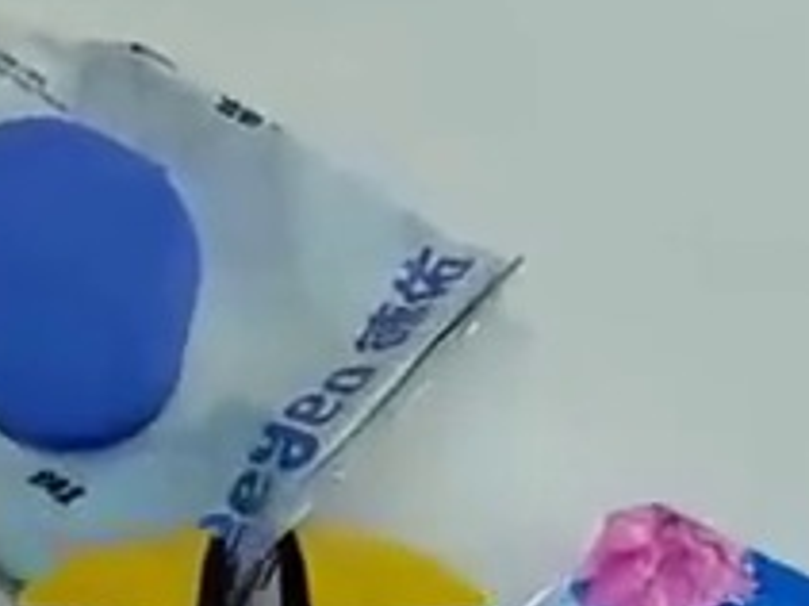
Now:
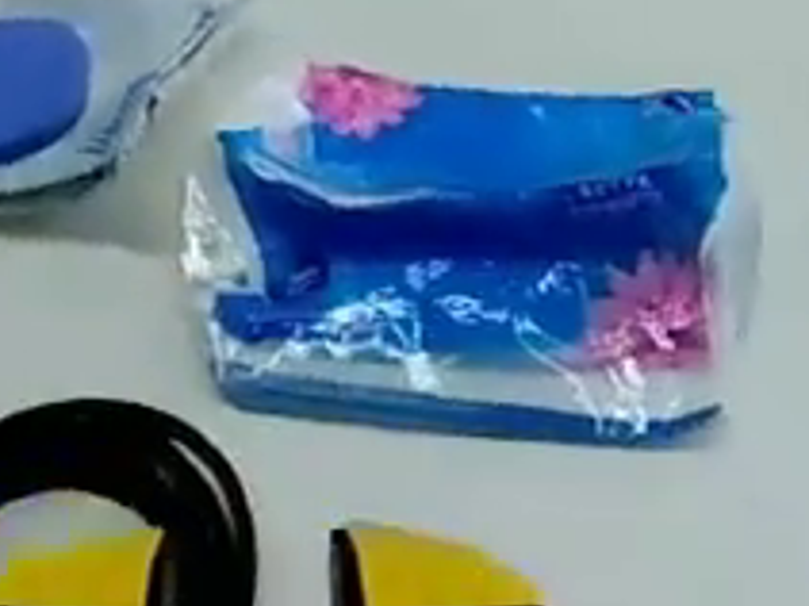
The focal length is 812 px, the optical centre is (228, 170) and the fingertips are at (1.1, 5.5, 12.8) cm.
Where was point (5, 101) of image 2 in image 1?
[45, 296]
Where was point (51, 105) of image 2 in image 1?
[123, 332]
